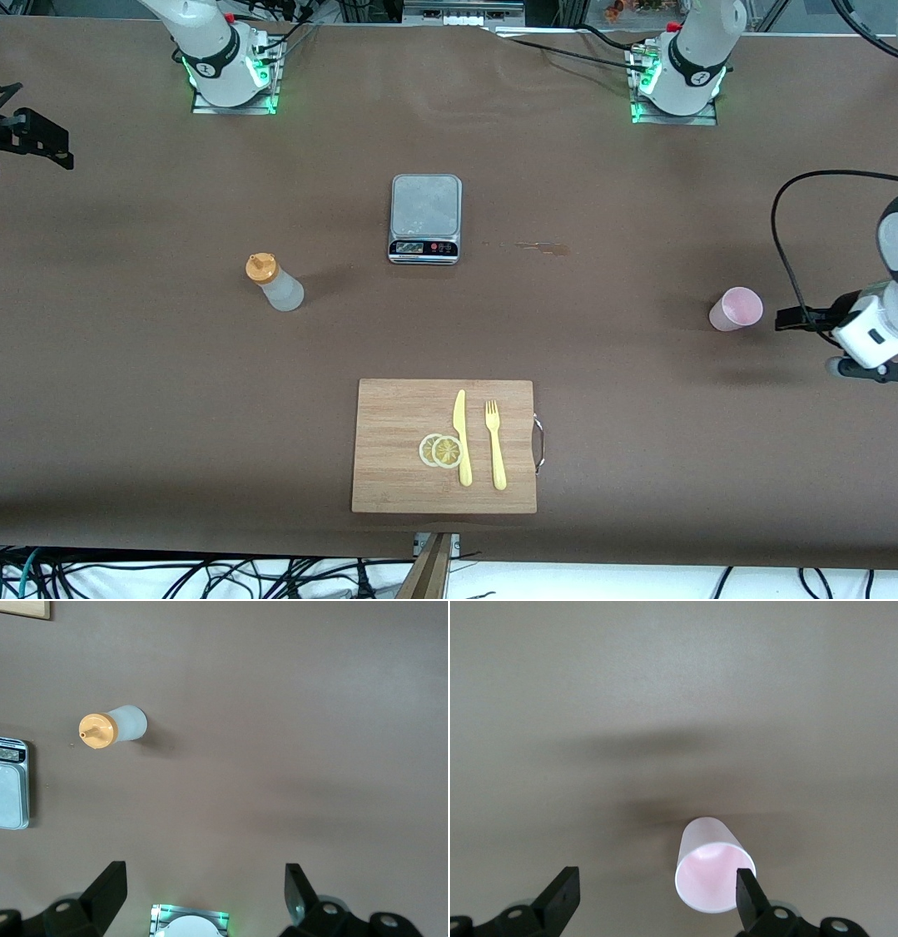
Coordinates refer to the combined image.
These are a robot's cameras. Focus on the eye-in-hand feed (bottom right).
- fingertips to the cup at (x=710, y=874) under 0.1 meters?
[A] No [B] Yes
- [A] No
